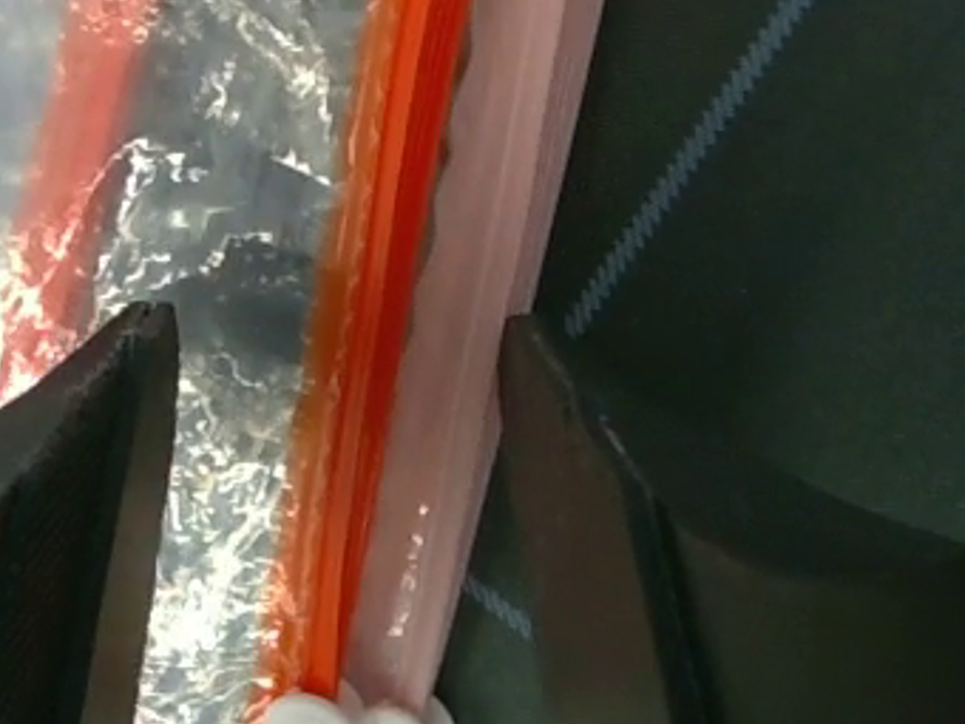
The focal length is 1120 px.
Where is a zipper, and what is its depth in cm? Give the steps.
Position in the image: (432, 52)
Edge pixels: (346, 152), (436, 169)
Size in pixels = sqrt((436 - 346)^2 + (169 - 152)^2) = 92 px
Real size: about 1.2 cm
Distance from the camera = focal length * real size / size in pixels = 1120 * 1.2 / 92 = 14.6 cm
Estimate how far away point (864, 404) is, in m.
0.14
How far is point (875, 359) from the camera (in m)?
0.14
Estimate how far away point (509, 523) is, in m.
0.15
